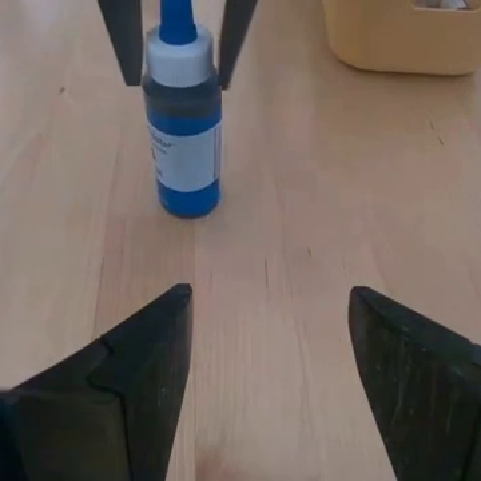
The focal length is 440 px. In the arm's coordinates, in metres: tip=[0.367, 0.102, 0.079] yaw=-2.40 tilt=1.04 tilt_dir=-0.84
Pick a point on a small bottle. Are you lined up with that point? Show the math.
Small bottle: at (181, 84)
Going straight down, the gripper lands at: (255, 418)
Gap right in the image ~ -0.031 m
Gap up in the image ~ 0.107 m
Image right, in the arm's axes = (cos(yaw), sin(yaw)) = (cos(-2.40), sin(-2.40)) = (-0.737, -0.675)
Image up, in the arm's axes = (-sin(yaw), cos(yaw)) = (0.675, -0.737)
Move = gap right * image right + gap up * image up = -0.031 * (-0.737, -0.675) + 0.107 * (0.675, -0.737) = (0.095, -0.058) m
New position = tip + move = (0.367, 0.102) + (0.095, -0.058) = (0.462, 0.044) m
Length of the move = sqrt(0.095**2 + (-0.058)**2) = 0.111 m
Lined up (within 0.02 m)? 0.111 >= 0.02, so no
